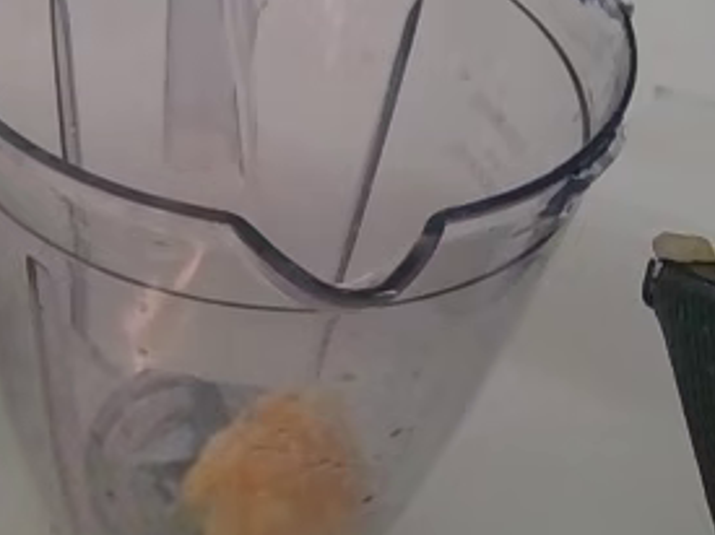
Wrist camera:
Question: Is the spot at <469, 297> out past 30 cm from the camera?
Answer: No

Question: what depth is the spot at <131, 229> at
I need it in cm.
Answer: 14.0 cm

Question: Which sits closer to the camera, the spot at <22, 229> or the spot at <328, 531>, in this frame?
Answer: The spot at <22, 229>

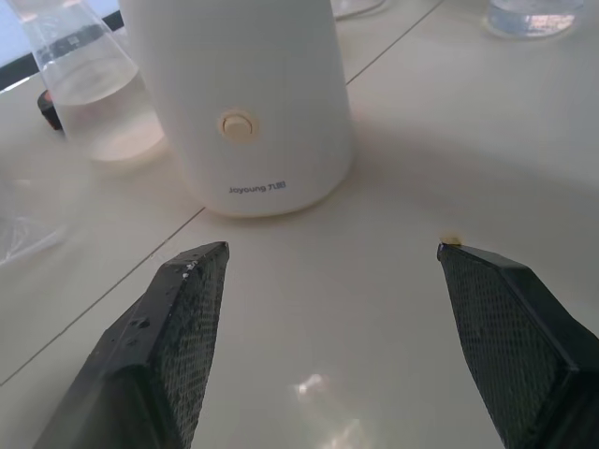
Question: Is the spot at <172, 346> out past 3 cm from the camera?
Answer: Yes

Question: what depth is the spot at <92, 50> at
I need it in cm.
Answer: 28.9 cm

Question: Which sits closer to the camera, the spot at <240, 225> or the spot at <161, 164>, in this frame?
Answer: The spot at <240, 225>

